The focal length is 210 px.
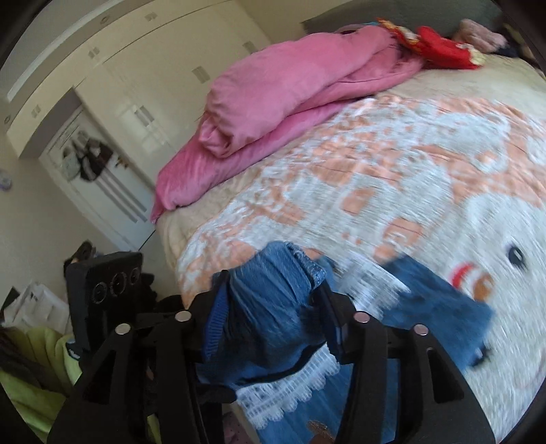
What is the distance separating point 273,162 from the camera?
1.754ft

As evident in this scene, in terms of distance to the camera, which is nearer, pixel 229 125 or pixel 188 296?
pixel 188 296

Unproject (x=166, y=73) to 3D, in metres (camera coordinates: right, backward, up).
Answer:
(-1.101, -1.584, 1.586)

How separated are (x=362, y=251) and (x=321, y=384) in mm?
154

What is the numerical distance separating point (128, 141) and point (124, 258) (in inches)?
87.08

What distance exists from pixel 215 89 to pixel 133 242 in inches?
108.53

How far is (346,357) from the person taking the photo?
63mm

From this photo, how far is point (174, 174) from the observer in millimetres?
642

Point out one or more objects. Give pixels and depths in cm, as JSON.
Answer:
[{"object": "pink blanket", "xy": [290, 92], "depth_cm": 44.8}, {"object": "pant leg", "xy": [440, 304], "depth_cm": 11.7}, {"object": "blue pants", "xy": [270, 307], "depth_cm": 10.6}, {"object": "wardrobe", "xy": [130, 75], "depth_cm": 136.5}]

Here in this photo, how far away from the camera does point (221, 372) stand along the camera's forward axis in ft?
0.339

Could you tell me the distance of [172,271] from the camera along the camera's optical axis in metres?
0.509

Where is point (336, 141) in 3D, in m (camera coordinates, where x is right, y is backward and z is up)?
(0.144, -0.419, 0.182)

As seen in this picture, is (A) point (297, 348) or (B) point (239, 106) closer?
(A) point (297, 348)

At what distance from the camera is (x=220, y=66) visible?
1869 mm

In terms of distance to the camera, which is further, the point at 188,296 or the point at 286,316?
the point at 188,296

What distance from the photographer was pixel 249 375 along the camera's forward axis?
4.12 inches

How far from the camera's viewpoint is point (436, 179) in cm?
22.0

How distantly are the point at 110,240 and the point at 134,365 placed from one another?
3130 millimetres
